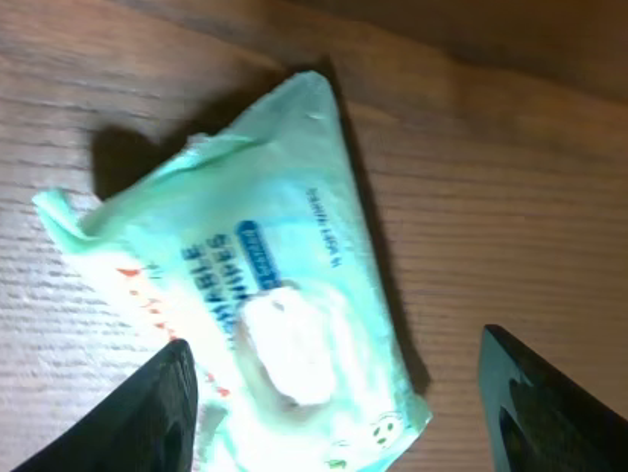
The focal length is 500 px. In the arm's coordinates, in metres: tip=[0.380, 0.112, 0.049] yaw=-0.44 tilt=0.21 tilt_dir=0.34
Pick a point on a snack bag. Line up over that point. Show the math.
Snack bag: pixel (224, 250)
Going straight down, the gripper lands at: (311, 316)
Error right in the picture ≈ -0.020 m
Error up in the picture ≈ 0.018 m
Picture right, in the arm's axes = (cos(yaw), sin(yaw)) = (cos(-0.44), sin(-0.44)) = (0.905, -0.426)
Picture up, in the arm's axes = (-sin(yaw), cos(yaw)) = (0.426, 0.905)
Move = error right × picture right + error up × picture up = -0.020 × (0.905, -0.426) + 0.018 × (0.426, 0.905) = (-0.010, 0.025) m
Target = tip + move = (0.380, 0.112) + (-0.010, 0.025) = (0.370, 0.137) m
Distance to move = √((-0.010)² + 0.025²) = 0.027 m
Lined up before moving (within 0.02 m)? 0.027 ≥ 0.02, so no
